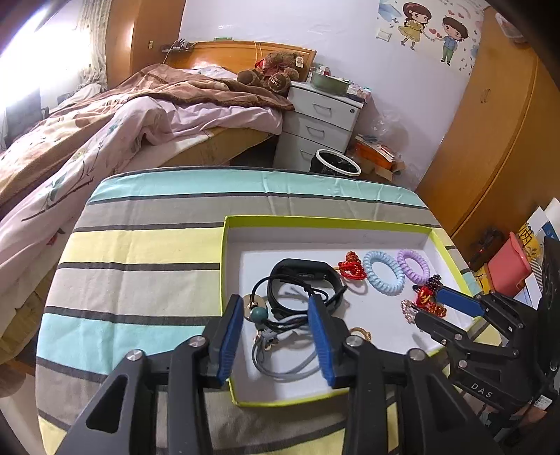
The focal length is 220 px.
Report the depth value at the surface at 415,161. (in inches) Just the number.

49.6

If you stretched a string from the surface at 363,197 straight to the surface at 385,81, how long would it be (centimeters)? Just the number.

136.2

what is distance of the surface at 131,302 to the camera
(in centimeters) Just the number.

14.3

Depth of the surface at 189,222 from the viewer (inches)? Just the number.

8.4

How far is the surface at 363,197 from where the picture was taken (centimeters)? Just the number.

31.7

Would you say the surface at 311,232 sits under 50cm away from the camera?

yes

